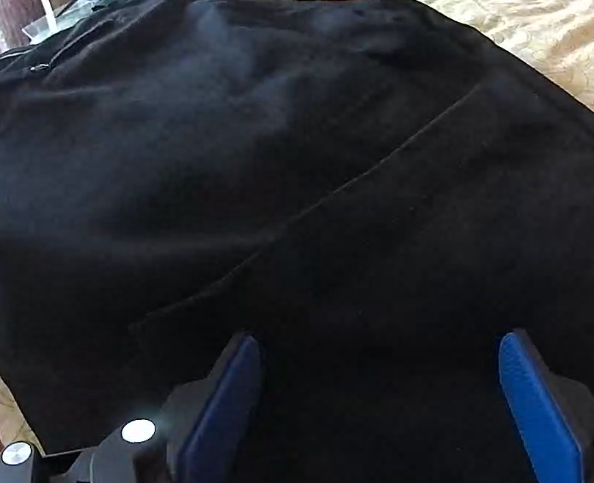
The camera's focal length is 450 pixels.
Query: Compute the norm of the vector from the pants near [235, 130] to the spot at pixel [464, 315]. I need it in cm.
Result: 12
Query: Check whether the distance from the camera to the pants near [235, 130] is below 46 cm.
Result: yep
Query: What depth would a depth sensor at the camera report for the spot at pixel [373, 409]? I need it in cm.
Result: 11
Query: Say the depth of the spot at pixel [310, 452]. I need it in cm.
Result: 11
